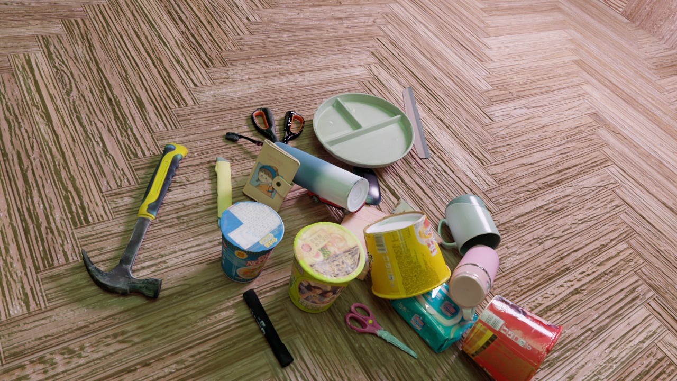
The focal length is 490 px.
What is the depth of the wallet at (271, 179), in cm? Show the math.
Edge pixels: (284, 150), (259, 202)
Real span across the line of sight ≈ 10.6 cm
Span in the image = √((284 − 259)² + (202 − 150)²) = 58 px
Depth = focal length × real span ÷ span in the image = 490 × 10.6 ÷ 58 = 89.6 cm
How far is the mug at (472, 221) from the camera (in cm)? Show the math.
Edge pixels: (467, 193), (493, 249)
Real span across the line of sight ≈ 12.2 cm
Span in the image = √((493 − 467)² + (249 − 193)²) = 62 px
Depth = focal length × real span ÷ span in the image = 490 × 12.2 ÷ 62 = 96.4 cm
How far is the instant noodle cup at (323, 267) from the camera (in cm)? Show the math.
Edge pixels: (322, 222), (322, 312)
Real span across the line of sight ≈ 14.3 cm
Span in the image = 312 − 222 = 90 px
Depth = focal length × real span ÷ span in the image = 490 × 14.3 ÷ 90 = 77.9 cm
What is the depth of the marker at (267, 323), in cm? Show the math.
Edge pixels: (246, 291), (288, 365)
Real span across the line of sight ≈ 13.1 cm
Span in the image = √((288 − 246)² + (365 − 291)²) = 85 px
Depth = focal length × real span ÷ span in the image = 490 × 13.1 ÷ 85 = 75.5 cm
